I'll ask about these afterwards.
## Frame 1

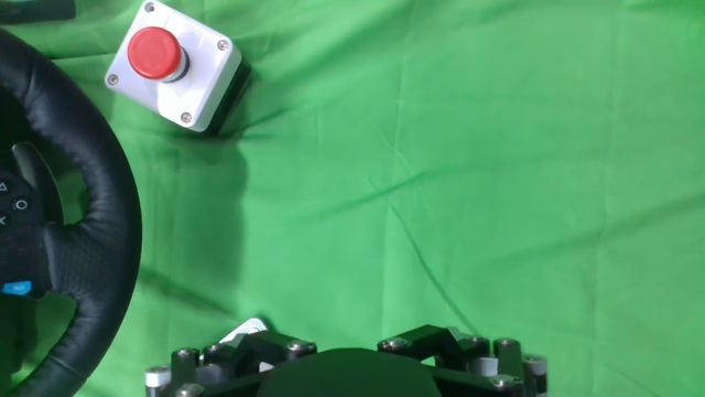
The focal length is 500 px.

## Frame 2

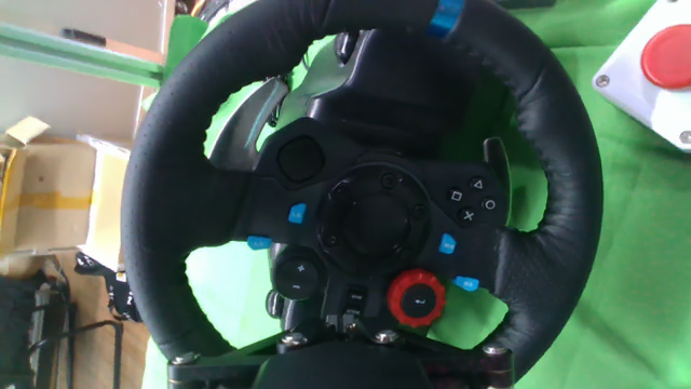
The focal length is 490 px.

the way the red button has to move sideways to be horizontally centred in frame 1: right.
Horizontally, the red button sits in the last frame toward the right.
